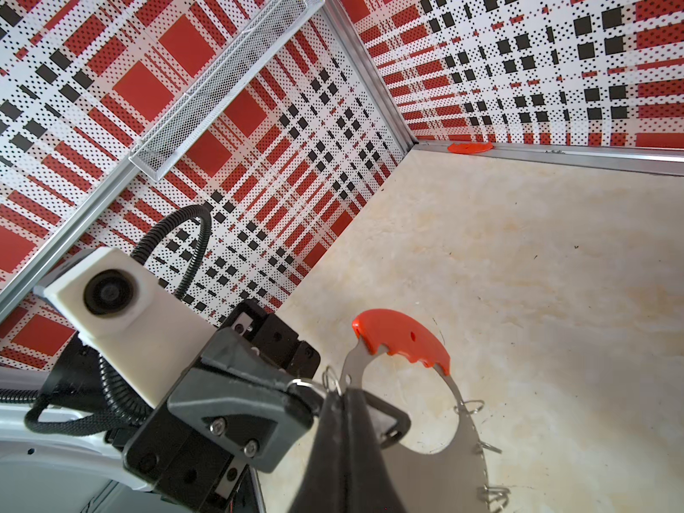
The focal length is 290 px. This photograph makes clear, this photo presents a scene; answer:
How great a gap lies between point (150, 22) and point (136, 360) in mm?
619

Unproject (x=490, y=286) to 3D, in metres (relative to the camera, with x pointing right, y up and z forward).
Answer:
(0.224, -0.041, 0.431)

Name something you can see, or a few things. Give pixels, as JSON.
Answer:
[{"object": "keyring", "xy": [490, 447]}, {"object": "keys", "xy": [393, 419]}]

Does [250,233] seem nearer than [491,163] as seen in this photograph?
No

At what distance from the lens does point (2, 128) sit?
0.474 m

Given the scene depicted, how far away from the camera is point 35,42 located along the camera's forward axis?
460 millimetres

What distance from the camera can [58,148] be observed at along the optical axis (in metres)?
0.512

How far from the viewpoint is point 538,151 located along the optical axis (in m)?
0.540

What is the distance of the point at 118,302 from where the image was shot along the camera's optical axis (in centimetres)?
13.9

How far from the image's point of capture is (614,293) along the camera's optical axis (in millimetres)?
335

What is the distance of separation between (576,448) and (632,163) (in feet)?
1.247

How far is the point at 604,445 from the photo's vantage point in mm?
277

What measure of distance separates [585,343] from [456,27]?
49.7 cm

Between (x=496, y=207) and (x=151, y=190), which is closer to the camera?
(x=496, y=207)

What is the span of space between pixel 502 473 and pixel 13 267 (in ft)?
2.748

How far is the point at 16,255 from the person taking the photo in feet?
1.751

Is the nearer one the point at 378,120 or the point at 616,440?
the point at 616,440

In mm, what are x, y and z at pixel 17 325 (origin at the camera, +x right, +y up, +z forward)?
(-636, -126, 569)
